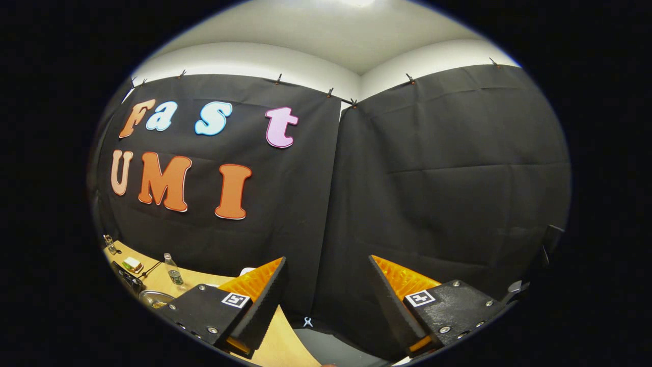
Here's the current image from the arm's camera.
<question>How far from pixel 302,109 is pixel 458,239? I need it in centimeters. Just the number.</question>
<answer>100.8</answer>
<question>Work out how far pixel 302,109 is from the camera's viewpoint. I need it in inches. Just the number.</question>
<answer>32.8</answer>
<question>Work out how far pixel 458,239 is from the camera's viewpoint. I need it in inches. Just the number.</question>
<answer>13.4</answer>
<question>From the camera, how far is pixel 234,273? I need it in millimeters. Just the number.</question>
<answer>649</answer>
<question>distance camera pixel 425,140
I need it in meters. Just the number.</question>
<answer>0.510</answer>
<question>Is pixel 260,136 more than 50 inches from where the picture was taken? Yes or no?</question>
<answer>no</answer>
